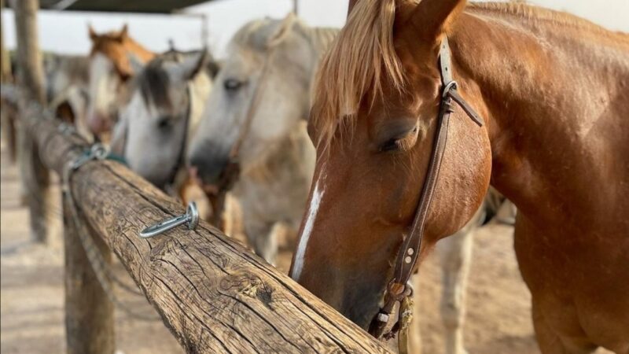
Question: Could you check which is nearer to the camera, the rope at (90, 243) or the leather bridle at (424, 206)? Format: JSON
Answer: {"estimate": "leather bridle"}

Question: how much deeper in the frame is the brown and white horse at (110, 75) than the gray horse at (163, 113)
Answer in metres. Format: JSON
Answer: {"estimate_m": 1.18}

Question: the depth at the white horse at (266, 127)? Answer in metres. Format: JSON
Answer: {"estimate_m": 2.40}

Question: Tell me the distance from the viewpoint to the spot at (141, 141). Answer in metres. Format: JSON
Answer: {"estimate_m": 2.75}

